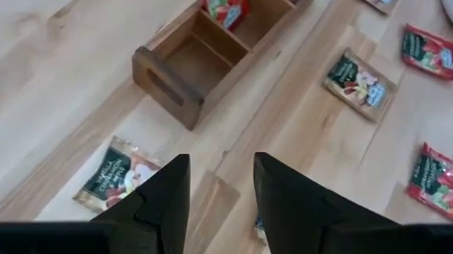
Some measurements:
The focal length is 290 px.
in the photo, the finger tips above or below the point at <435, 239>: above
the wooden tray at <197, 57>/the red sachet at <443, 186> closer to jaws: the wooden tray
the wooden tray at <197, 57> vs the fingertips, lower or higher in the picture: higher
